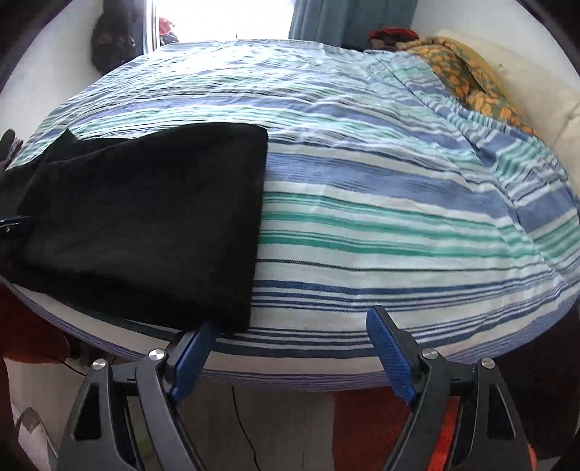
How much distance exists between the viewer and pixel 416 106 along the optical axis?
0.424 m

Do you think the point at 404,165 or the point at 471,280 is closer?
the point at 471,280

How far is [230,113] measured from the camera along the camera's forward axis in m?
0.265

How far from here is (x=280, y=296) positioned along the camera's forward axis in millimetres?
127

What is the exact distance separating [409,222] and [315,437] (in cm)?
54.2

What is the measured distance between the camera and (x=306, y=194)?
174 mm

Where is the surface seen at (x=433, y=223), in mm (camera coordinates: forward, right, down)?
(176, 128, -24)

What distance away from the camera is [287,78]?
42.6cm

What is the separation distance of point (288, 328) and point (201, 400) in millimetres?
491

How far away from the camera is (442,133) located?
0.338 m

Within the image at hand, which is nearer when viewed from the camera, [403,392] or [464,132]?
[403,392]

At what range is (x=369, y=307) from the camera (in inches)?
5.22

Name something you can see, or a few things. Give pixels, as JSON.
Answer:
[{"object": "orange patterned blanket", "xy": [468, 76]}]

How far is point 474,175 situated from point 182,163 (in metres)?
0.384

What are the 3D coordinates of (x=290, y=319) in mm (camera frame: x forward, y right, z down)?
(122, -2, 40)

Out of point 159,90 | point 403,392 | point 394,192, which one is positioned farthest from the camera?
point 159,90

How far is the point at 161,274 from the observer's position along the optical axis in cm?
10.6

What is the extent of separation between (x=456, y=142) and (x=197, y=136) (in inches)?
18.18
